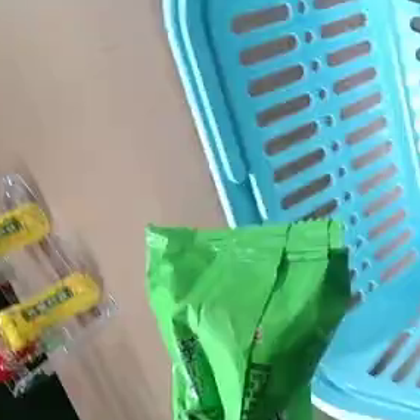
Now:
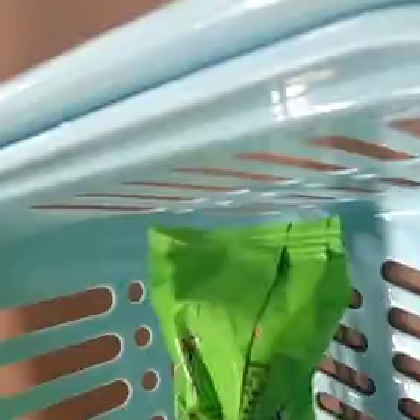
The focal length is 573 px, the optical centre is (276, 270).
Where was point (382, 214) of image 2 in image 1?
out of view
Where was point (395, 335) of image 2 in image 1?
out of view
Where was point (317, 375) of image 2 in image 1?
out of view
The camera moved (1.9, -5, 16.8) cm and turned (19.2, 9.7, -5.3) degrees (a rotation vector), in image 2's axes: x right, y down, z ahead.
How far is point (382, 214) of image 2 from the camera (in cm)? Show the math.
Match in image 1: out of view, so can't triangulate
Estimated depth ~ 26.0 cm
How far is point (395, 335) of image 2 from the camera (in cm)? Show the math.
Match in image 1: out of view, so can't triangulate
Estimated depth ~ 26.7 cm
